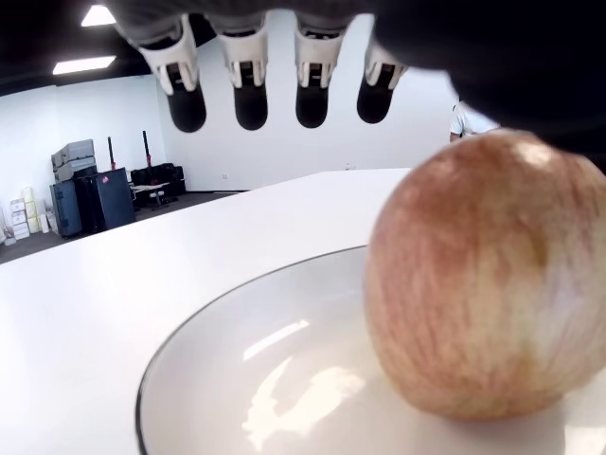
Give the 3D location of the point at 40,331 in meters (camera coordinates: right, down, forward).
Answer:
(-0.196, 0.077, 0.235)

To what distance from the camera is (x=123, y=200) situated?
12.855ft

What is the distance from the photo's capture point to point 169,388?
4.44 inches

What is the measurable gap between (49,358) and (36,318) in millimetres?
89

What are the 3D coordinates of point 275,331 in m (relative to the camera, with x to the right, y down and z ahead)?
(-0.011, 0.043, 0.163)

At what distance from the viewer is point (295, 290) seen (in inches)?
7.23

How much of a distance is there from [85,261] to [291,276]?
0.354 m

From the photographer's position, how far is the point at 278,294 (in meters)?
0.179

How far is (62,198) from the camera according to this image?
3896 millimetres

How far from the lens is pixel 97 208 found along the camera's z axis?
3774 millimetres

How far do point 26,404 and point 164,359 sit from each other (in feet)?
0.353

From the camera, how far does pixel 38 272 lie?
1.334ft

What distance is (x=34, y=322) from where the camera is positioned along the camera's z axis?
251mm

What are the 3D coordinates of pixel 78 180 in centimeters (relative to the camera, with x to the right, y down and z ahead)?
(-251.4, -54.1, 389.2)

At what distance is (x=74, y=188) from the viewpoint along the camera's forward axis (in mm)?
3990

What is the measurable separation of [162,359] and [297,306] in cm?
7.3
